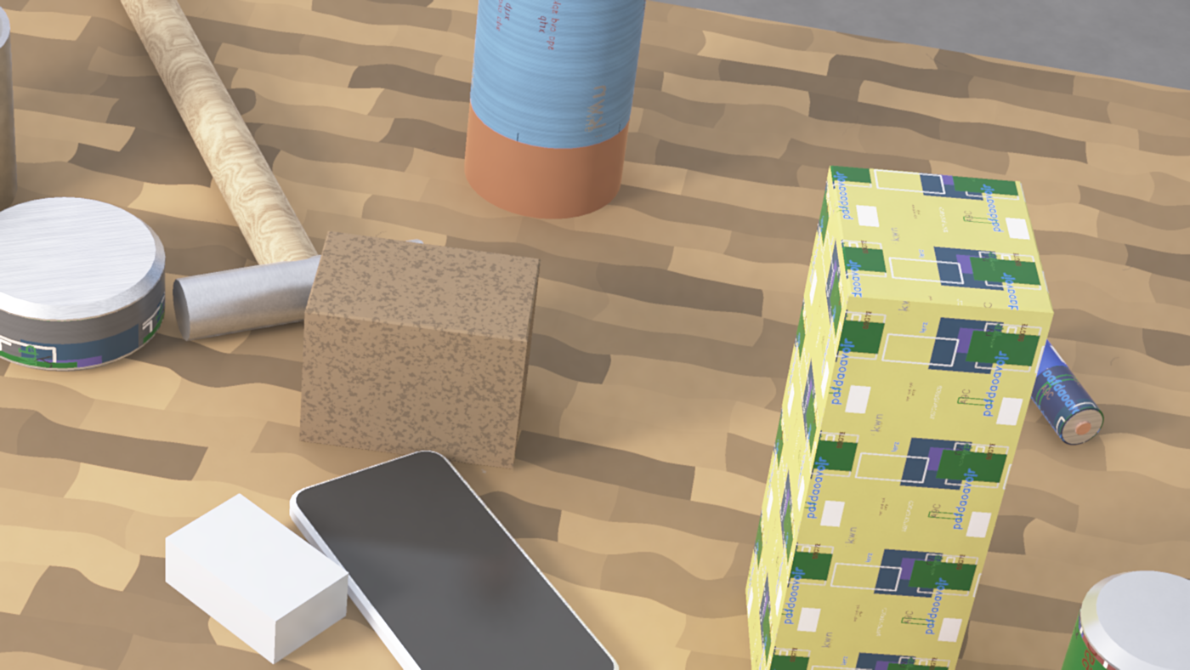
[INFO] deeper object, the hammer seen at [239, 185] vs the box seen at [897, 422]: the hammer
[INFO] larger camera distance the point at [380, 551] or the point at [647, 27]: the point at [647, 27]
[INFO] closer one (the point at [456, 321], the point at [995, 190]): the point at [995, 190]
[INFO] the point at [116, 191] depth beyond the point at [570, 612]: 0.198 metres
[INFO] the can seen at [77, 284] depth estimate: 1.025 metres
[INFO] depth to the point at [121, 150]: 1.165 metres
